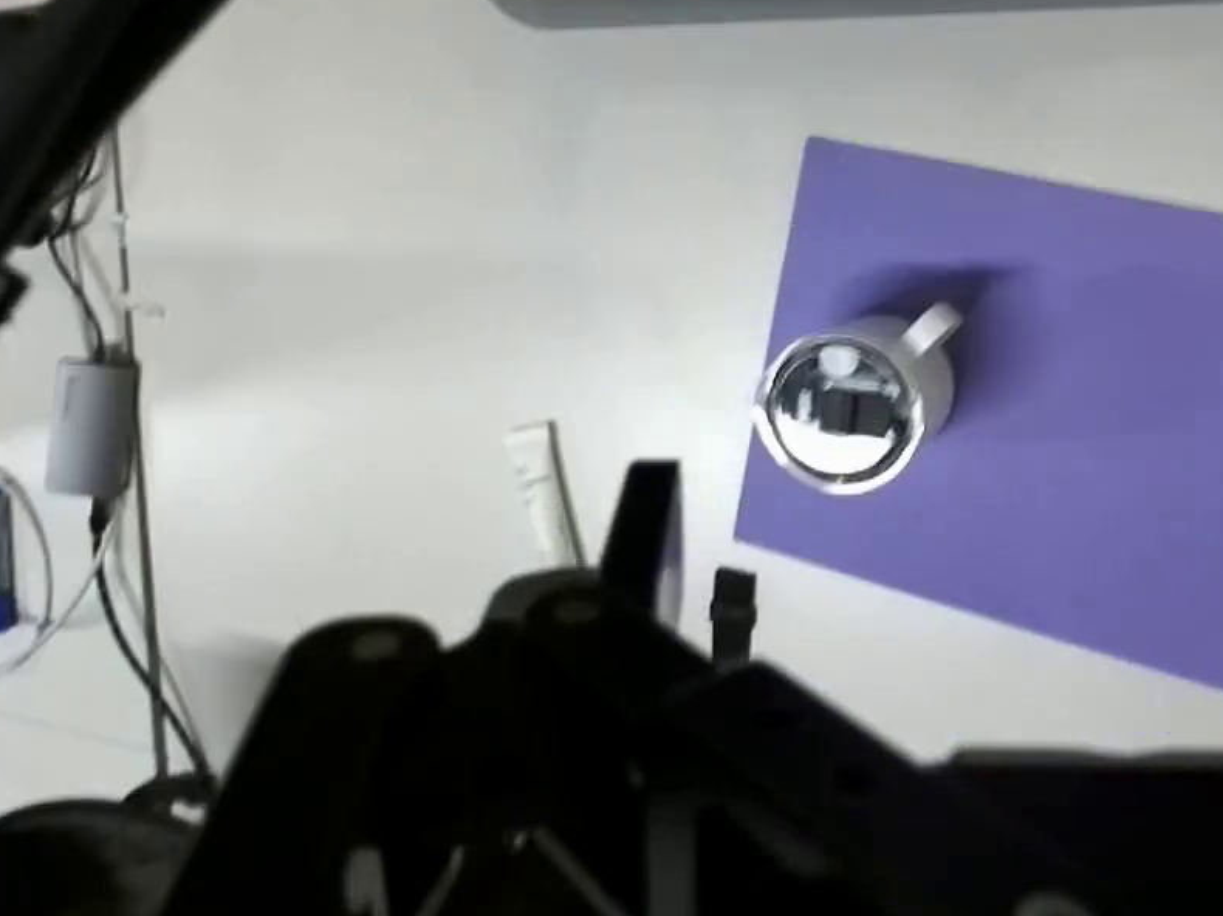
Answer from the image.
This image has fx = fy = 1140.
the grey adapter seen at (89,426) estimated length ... 10.2 cm
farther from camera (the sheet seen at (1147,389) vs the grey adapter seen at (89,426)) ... the grey adapter
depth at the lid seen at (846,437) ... 58.6 cm
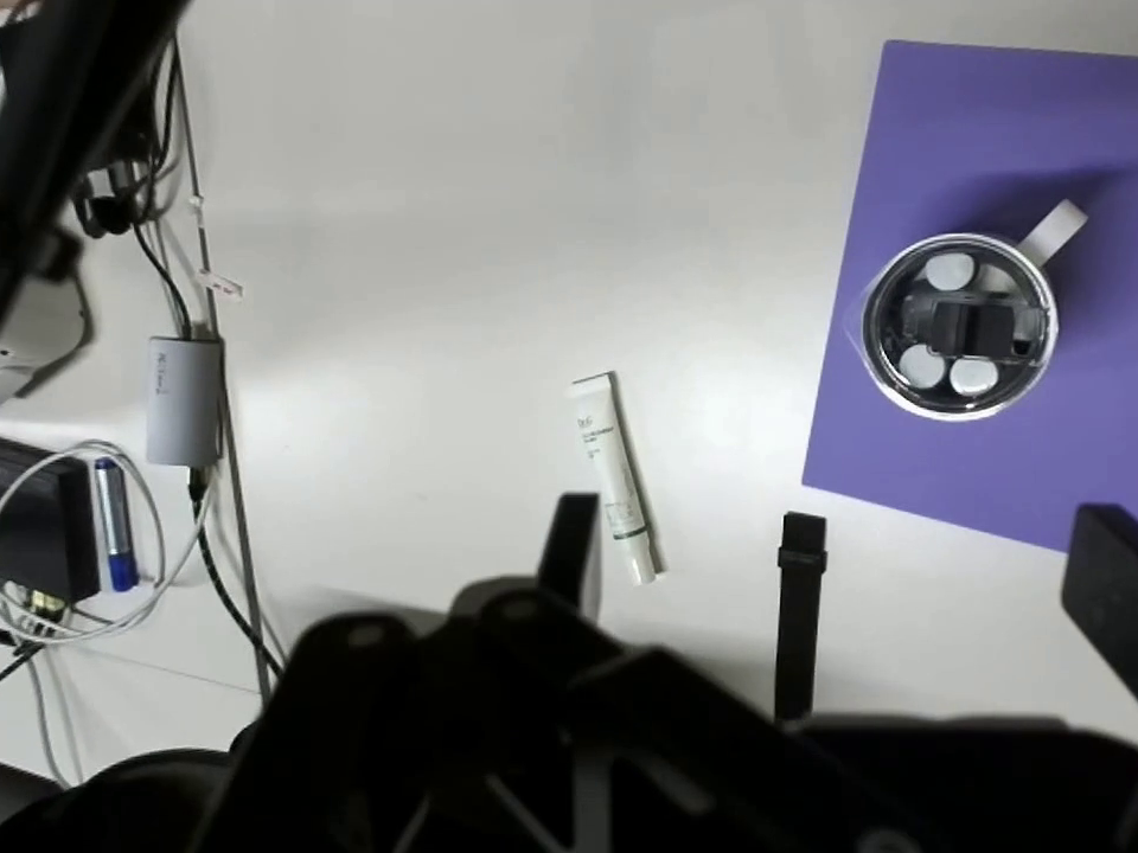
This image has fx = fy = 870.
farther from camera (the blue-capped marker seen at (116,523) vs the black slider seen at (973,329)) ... the blue-capped marker
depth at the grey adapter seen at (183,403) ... 70.2 cm
